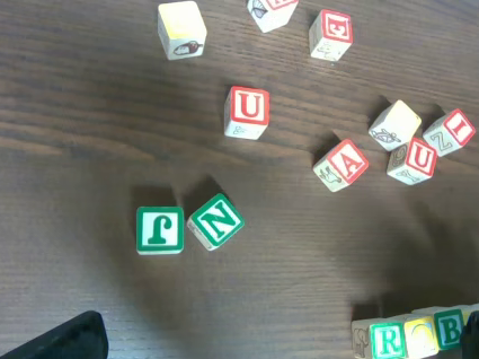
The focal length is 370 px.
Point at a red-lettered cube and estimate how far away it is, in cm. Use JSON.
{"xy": [247, 108], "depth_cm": 28.6}
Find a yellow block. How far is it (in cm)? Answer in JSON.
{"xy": [184, 26], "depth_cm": 28.2}
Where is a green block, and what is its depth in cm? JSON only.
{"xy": [159, 220], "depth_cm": 24.9}
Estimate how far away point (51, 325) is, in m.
0.24
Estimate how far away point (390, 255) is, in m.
0.34
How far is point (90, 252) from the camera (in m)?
0.26
